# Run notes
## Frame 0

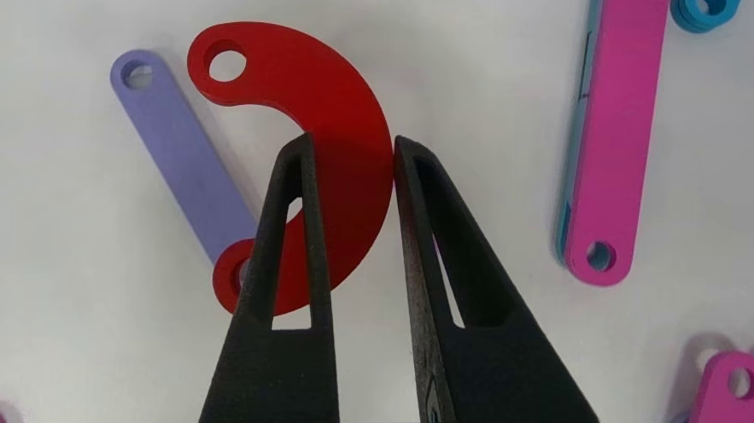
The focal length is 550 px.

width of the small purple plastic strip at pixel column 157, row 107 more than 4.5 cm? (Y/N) N
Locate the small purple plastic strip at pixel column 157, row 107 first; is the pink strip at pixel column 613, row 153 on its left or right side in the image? right
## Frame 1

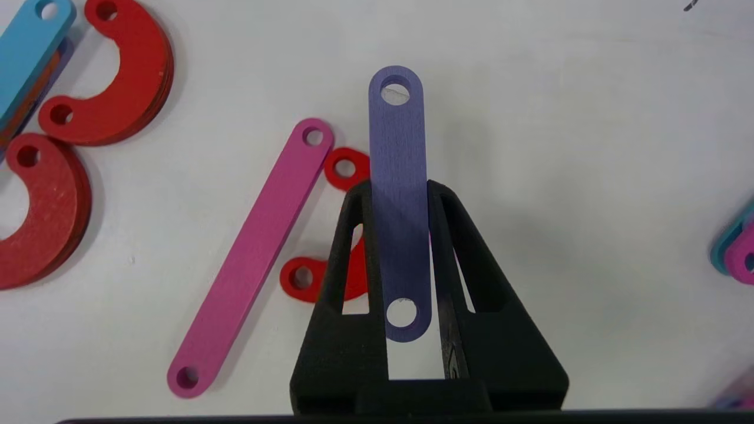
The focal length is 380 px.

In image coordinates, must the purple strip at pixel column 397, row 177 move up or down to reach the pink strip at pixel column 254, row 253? down
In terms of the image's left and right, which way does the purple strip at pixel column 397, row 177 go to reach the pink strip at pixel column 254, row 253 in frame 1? left
